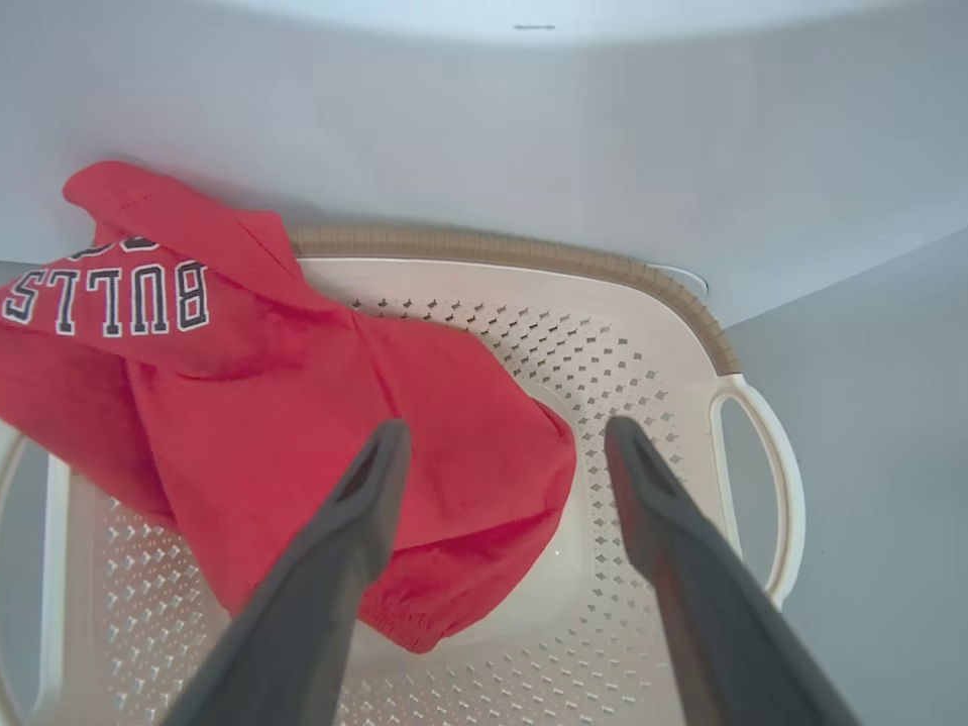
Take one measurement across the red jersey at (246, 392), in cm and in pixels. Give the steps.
Physical size ≈ 26.3 cm
Edge pixels: (73, 256), (507, 596)
Size in the image = √((507 − 73)² + (596 − 256)²) = 551 px
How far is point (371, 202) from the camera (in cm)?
20.4
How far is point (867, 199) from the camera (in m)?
0.190
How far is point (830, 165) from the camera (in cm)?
17.0
